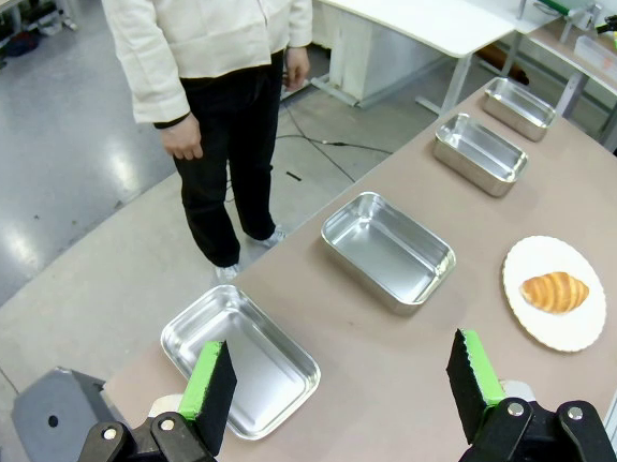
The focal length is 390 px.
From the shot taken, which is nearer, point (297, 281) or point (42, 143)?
point (297, 281)

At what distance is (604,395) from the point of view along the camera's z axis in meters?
0.463

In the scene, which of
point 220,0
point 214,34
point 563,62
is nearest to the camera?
point 220,0

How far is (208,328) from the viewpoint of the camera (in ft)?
1.634

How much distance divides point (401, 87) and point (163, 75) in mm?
2169

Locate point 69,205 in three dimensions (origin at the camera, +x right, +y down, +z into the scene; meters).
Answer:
(-1.255, -0.144, 1.779)

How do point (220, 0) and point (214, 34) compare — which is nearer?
point (220, 0)

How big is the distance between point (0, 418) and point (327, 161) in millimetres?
2010

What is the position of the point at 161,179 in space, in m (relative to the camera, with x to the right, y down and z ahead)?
(-0.755, -0.268, 1.897)

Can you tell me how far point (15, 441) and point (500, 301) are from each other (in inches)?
68.72

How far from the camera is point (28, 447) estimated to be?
711 millimetres

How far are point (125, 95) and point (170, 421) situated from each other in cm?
272.2

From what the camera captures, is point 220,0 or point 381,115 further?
point 381,115

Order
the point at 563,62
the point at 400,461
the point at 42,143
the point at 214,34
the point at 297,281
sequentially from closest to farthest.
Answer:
the point at 400,461 < the point at 297,281 < the point at 214,34 < the point at 42,143 < the point at 563,62

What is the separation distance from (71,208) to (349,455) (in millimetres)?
1901

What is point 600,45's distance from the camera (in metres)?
1.369

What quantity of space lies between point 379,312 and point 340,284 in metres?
0.071

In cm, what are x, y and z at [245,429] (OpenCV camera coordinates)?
(-7.8, 24.3, 43.2)

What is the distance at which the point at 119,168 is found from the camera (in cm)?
193.2

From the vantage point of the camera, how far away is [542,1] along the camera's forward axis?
1.238m

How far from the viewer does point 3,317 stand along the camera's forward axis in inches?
54.61

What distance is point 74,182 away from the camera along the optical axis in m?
1.871

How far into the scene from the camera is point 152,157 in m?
1.990
